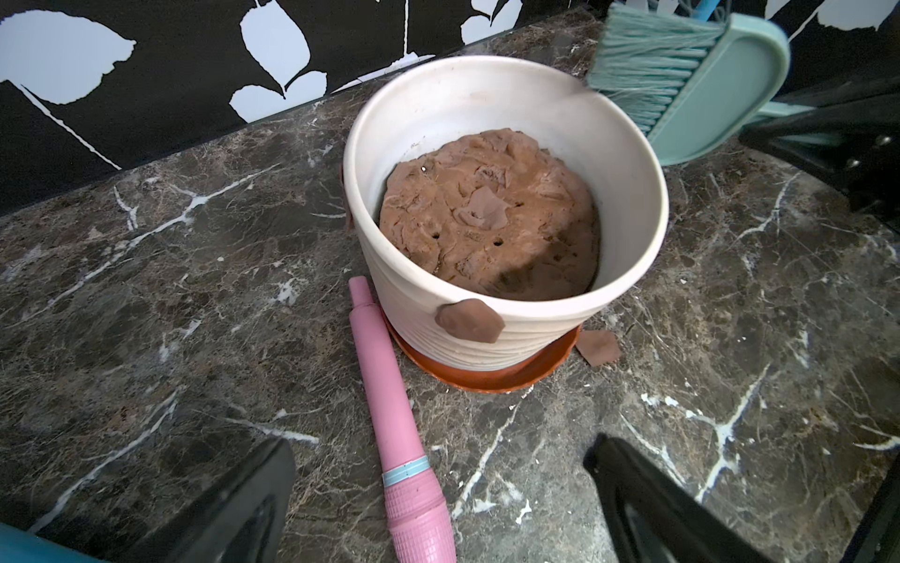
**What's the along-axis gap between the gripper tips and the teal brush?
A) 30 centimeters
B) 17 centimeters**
B

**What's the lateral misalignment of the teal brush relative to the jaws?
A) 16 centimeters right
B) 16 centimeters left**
A

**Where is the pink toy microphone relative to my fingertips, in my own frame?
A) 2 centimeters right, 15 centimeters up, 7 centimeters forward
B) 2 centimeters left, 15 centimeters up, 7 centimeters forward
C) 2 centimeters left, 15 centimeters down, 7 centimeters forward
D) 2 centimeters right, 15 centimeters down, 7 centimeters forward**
C

